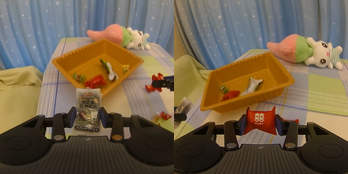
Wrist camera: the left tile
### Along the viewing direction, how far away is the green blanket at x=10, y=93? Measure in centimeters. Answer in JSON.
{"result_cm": 72.5}

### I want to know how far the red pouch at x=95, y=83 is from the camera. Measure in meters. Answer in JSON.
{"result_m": 0.303}

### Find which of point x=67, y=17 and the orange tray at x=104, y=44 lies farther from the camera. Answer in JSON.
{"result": "point x=67, y=17"}

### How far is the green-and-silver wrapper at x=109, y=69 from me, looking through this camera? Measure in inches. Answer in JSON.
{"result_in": 13.6}

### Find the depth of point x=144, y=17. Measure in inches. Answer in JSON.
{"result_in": 21.8}

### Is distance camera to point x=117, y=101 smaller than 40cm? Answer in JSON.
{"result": true}

